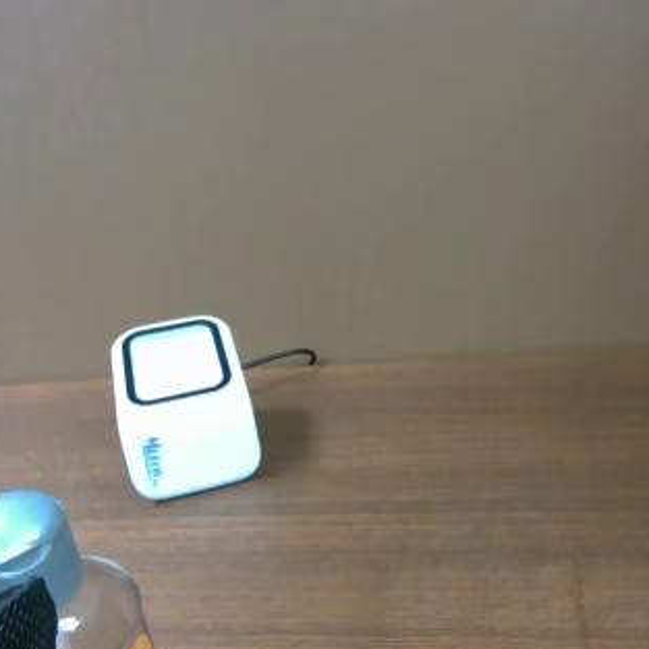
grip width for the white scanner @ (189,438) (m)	0.087
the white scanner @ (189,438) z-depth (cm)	44.9
